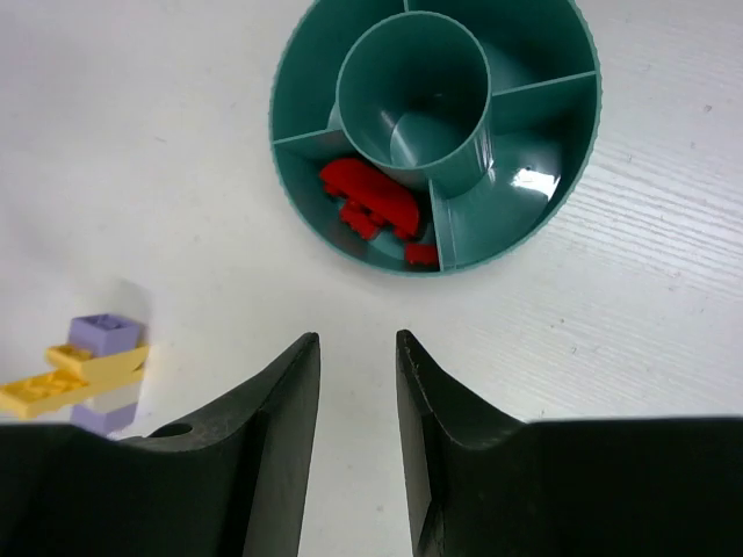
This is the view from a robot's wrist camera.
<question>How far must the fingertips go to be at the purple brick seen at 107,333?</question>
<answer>roughly 24.4cm</answer>
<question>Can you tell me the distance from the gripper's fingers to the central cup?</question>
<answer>roughly 15.8cm</answer>
